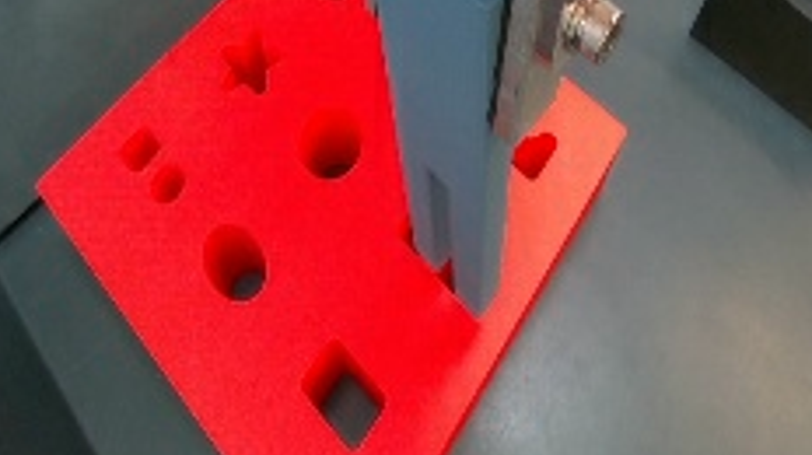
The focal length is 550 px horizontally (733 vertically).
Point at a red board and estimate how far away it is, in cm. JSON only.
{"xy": [260, 145], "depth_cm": 29.8}
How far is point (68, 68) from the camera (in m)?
0.33
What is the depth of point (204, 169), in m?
0.29
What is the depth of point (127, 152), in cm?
30.0
